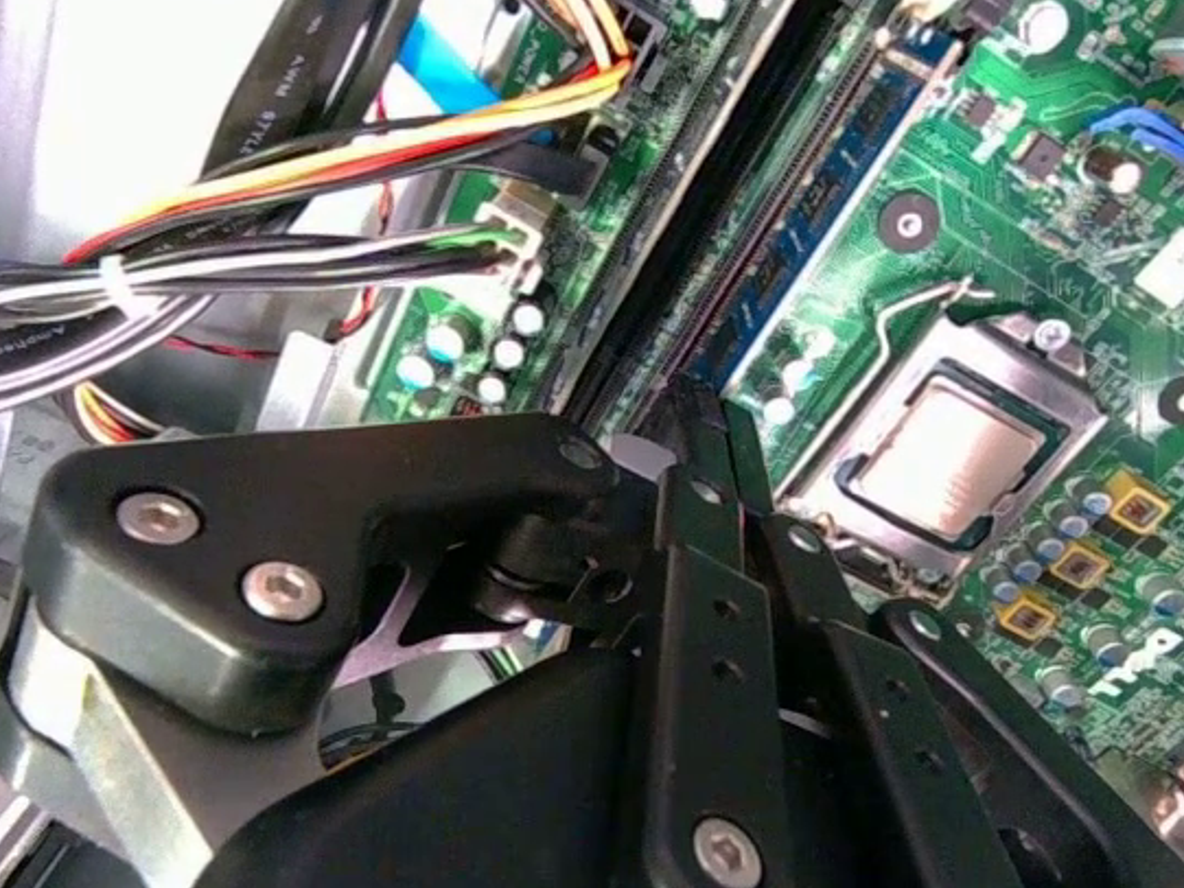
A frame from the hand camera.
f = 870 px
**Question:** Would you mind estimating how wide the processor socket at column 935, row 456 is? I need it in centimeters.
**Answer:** 6.0

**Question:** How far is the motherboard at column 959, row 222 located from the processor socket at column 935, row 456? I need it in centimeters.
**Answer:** 4.9

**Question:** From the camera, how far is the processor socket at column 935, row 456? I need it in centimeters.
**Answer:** 18.9

